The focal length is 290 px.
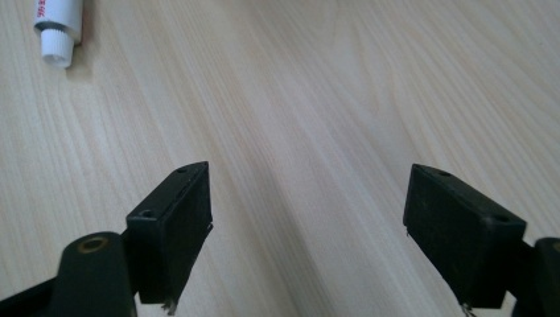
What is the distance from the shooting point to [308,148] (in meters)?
0.18

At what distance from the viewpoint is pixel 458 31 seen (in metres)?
0.21

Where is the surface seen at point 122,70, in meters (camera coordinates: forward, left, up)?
(0.179, 0.099, 0.055)

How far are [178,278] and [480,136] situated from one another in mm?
209

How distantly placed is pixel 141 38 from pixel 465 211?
19.9 centimetres

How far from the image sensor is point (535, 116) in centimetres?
20.4

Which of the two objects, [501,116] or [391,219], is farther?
[501,116]

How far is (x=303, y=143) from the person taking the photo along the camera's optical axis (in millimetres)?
180

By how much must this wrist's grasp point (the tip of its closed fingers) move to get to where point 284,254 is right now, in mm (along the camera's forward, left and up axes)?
(51, 6, -48)

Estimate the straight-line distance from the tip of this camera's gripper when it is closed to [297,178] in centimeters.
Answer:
6.3

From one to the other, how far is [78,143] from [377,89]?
189 mm

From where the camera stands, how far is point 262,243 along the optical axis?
0.535ft

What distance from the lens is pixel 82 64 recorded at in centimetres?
17.7

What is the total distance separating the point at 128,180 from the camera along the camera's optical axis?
0.537ft

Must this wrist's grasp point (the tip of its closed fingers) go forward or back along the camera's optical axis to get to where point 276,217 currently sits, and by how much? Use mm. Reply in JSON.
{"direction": "forward", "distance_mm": 55}

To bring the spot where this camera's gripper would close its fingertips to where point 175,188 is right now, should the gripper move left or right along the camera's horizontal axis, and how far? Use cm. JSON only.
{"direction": "left", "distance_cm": 3.8}

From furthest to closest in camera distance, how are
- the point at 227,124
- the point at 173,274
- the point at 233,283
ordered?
1. the point at 227,124
2. the point at 233,283
3. the point at 173,274

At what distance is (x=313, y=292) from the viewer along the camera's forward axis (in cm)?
16.0

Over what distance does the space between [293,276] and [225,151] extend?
0.08 meters

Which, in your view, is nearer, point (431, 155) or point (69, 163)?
point (69, 163)

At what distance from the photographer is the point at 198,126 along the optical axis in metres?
0.18

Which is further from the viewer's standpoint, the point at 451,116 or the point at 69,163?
the point at 451,116

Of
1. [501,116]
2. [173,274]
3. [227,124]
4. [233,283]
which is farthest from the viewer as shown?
[501,116]

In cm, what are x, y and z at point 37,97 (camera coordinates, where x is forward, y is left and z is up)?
(16.9, 14.4, 3.6)

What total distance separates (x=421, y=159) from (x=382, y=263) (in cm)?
7.2

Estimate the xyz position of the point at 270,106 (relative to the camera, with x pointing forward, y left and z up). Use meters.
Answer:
(0.184, 0.006, 0.033)
